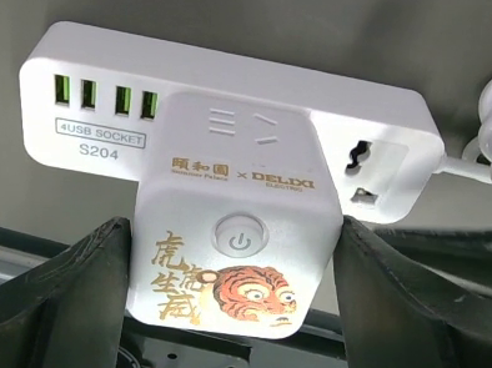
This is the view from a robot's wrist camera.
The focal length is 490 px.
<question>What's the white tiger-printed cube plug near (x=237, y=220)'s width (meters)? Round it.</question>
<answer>About 0.06 meters, judging by the image.</answer>
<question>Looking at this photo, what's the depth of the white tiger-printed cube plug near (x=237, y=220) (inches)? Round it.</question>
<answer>Close to 5 inches.</answer>
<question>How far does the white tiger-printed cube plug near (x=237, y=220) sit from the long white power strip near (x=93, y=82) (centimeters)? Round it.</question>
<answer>8 centimeters or so.</answer>
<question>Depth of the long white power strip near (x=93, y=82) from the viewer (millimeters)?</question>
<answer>The depth is 175 millimeters.</answer>
